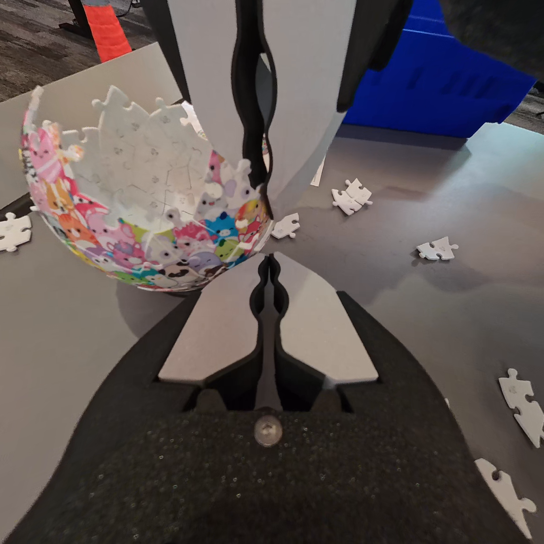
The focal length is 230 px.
the depth at the spot at pixel (483, 43)?
(A) 13.6 centimetres (B) 8.0 centimetres (C) 39.3 centimetres (D) 23.1 centimetres
(A)
What is the Euclidean distance between the spot at pixel (483, 43) and the spot at pixel (262, 221)?
(A) 17.2 centimetres (B) 8.5 centimetres
(A)
Of the two, the spot at pixel (184, 62) and the spot at pixel (482, 398), which one is farther back?
(A) the spot at pixel (482, 398) (B) the spot at pixel (184, 62)
(A)
